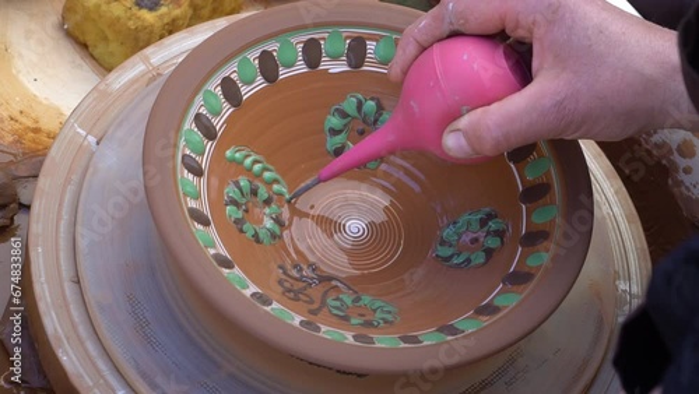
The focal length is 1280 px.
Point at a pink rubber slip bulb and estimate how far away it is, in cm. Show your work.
Location: (435, 102)
Edge pixels: (287, 200), (510, 49)
Size in the image = √((510 − 287)² + (200 − 49)²) = 269 px
Actual size ≈ 14.0 cm
Depth = focal length × actual size ÷ size in the image = 1280 × 14.0 ÷ 269 = 66.6 cm
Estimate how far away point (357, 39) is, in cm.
72.8
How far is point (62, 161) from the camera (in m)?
0.734
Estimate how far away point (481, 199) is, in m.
0.738
